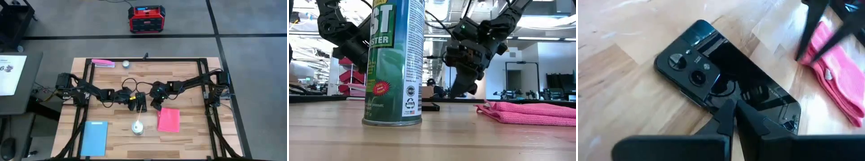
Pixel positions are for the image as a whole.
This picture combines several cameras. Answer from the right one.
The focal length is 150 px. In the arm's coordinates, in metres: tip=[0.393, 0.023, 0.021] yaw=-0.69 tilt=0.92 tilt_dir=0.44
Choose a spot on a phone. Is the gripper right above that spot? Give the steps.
Phone: pixel (726, 89)
Going straight down, the gripper lands at: (723, 112)
Offset right in the image ≈ -0.003 m
Offset up in the image ≈ 0.018 m
Image right, in the arm's axes = (cos(yaw), sin(yaw)) = (cos(-0.69), sin(-0.69)) = (0.771, -0.637)
Image up, in the arm's axes = (-sin(yaw), cos(yaw)) = (0.637, 0.771)
Move = offset right × image right + offset up × image up = -0.003 × (0.771, -0.637) + 0.018 × (0.637, 0.771) = (0.009, 0.016) m
Target = tip + move = (0.393, 0.023) + (0.009, 0.016) = (0.402, 0.039) m
Distance to move = √(0.009² + 0.016²) = 0.018 m
Lined up (within 0.02 m)? 0.018 < 0.02, so yes
